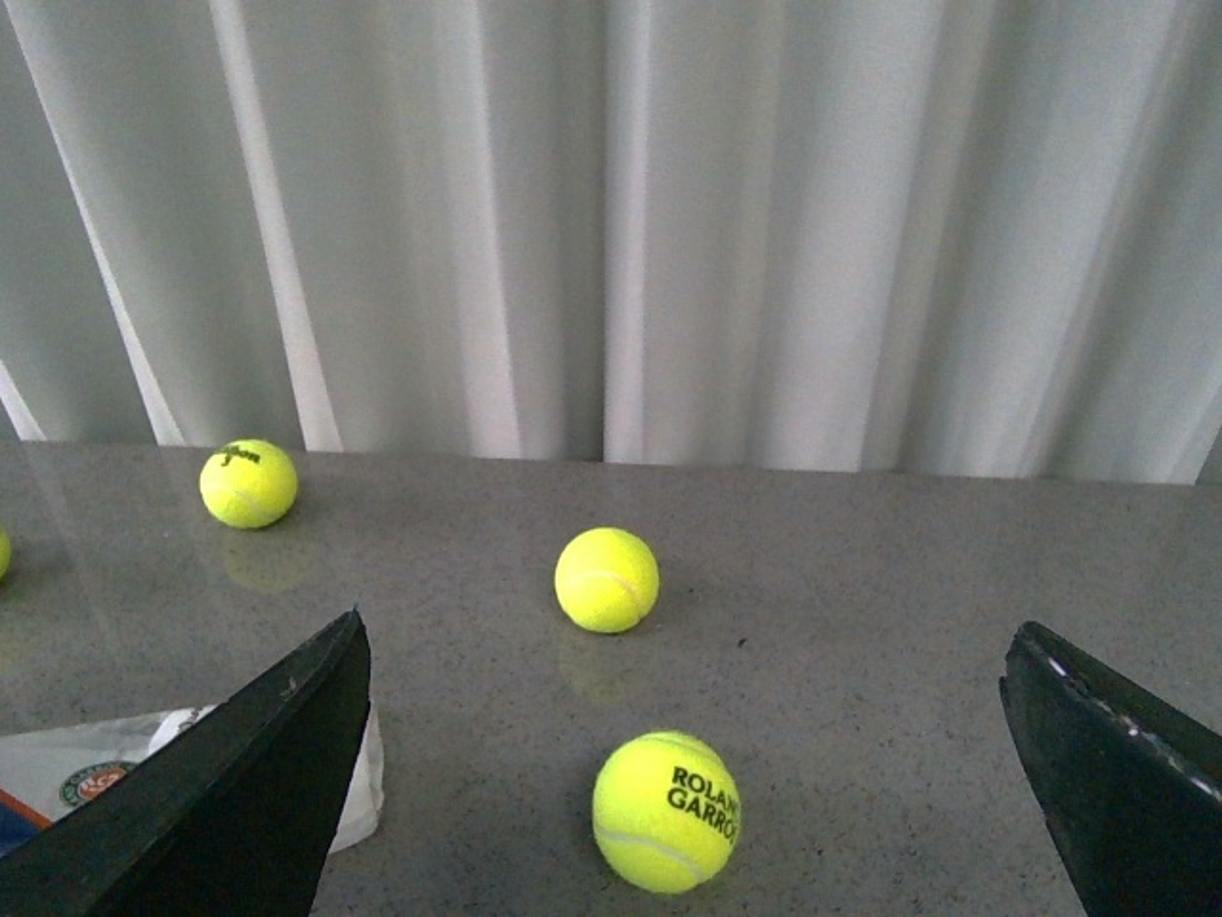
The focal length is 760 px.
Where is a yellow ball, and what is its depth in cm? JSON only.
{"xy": [669, 812], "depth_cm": 31.5}
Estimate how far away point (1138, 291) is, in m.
0.631
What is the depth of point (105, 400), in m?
0.726
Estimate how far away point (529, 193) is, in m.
0.578
